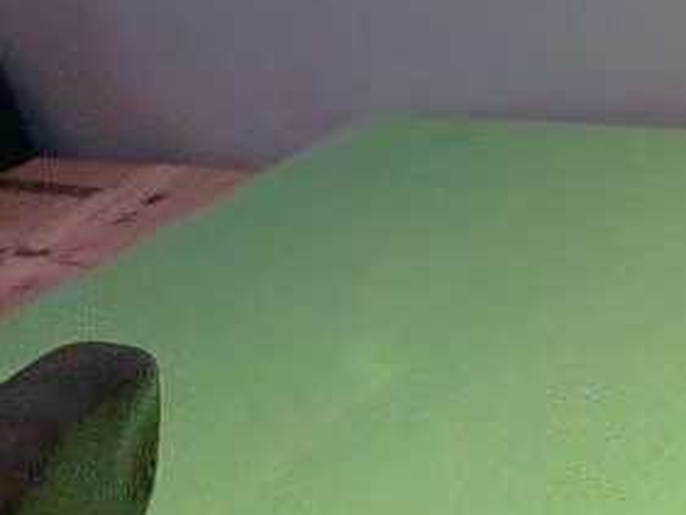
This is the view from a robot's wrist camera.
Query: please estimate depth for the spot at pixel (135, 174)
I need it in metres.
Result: 0.866 m
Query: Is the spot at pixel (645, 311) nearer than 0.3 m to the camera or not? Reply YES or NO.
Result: NO
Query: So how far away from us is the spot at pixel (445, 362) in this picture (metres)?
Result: 0.421 m
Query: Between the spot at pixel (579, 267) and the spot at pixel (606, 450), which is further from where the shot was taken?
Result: the spot at pixel (579, 267)
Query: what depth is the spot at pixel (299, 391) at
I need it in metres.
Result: 0.429 m
